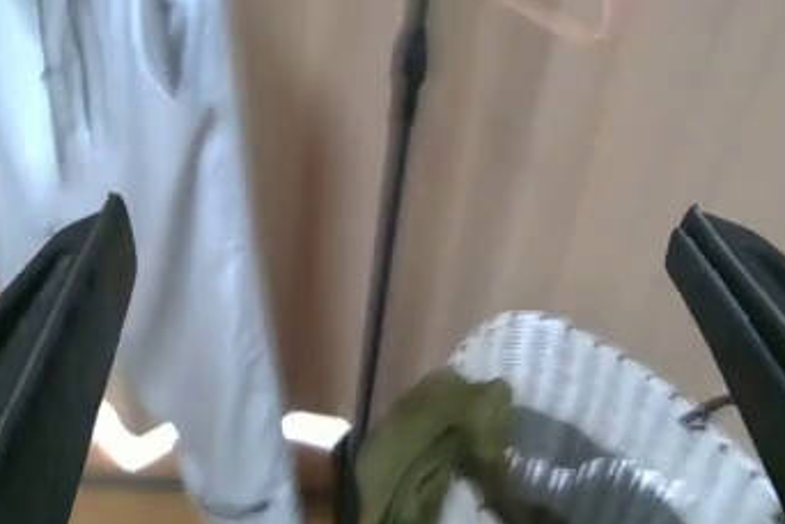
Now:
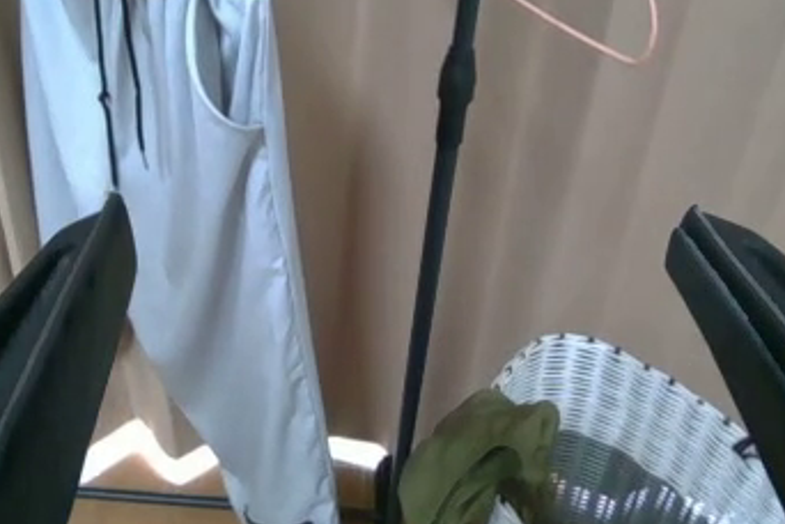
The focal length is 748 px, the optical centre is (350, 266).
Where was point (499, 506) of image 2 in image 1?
[454, 483]
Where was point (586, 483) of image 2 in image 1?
[539, 457]
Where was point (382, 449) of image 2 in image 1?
[341, 424]
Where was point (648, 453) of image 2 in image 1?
[600, 427]
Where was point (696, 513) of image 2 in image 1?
[644, 484]
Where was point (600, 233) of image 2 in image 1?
[552, 211]
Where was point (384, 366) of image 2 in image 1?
[340, 345]
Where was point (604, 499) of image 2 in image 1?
[557, 472]
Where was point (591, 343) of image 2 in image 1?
[544, 321]
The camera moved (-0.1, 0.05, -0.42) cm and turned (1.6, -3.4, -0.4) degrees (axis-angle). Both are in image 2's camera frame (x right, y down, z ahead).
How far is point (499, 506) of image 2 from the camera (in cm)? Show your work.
Same point in image 1: (454, 483)
Lens distortion: small
Without the rotation = (454, 483) rotated by (-1.6, 3.4, 0.4) degrees = (499, 509)
Shift in y = 509 - 506 = 3 px, too small to triangulate
Depth by eye ≈ 66.0 cm
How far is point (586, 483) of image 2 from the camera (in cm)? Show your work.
Same point in image 1: (539, 457)
Lens distortion: small
Without the rotation = (539, 457) rotated by (-1.6, 3.4, 0.4) degrees = (587, 484)
Shift in x = 587 - 586 = 1 px, too small to triangulate
Depth by eye ≈ 94.2 cm
